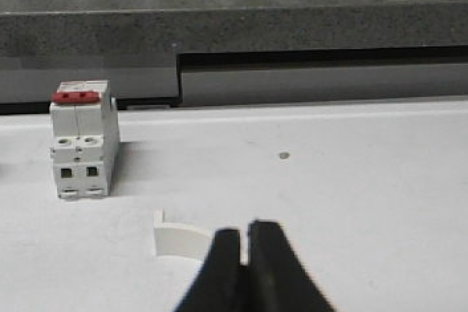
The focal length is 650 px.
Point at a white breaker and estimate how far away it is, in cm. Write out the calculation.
Location: (84, 113)
Edges: (85, 81), (85, 197)
Span in pixels = 197 - 81 = 116 px
Real span ≈ 8.3 cm
Distance = focal length · real span / span in pixels = 650 · 8.3 / 116 = 46.5 cm
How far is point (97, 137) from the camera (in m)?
0.460
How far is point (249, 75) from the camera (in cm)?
58.6
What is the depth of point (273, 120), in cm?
57.1
